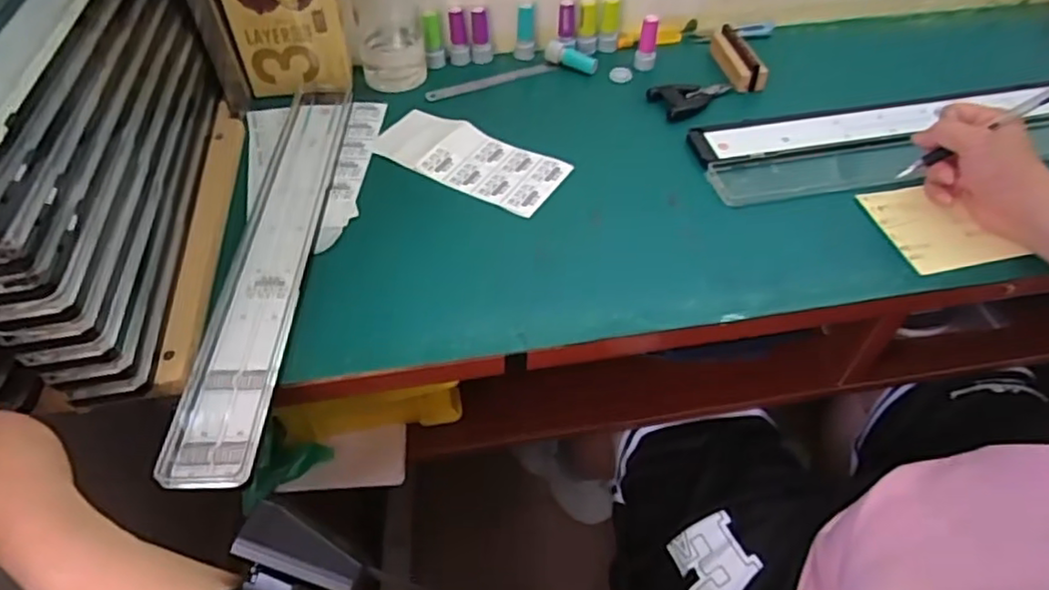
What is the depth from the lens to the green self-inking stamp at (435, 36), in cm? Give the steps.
Opposite edges: (430, 10), (437, 69)
Actual size across the view ≈ 6.7 cm
Size in the image = sqrt((437 - 430)^2 + (69 - 10)^2) = 59 px
Focal length ≈ 650 px
Depth = focal length * actual size / size in the image = 650 * 6.7 / 59 = 73.8 cm
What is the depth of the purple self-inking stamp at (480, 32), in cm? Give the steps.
Opposite edges: (478, 6), (483, 64)
Actual size across the view ≈ 6.7 cm
Size in the image = sqrt((483 - 478)^2 + (64 - 6)^2) = 58 px
Depth = focal length * actual size / size in the image = 650 * 6.7 / 58 = 75.1 cm
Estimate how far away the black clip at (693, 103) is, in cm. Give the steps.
Opposite edges: (646, 91), (731, 90)
Actual size across the view ≈ 9.2 cm
Size in the image = sqrt((731 - 646)^2 + (91 - 90)^2) = 85 px
Depth = focal length * actual size / size in the image = 650 * 9.2 / 85 = 70.4 cm
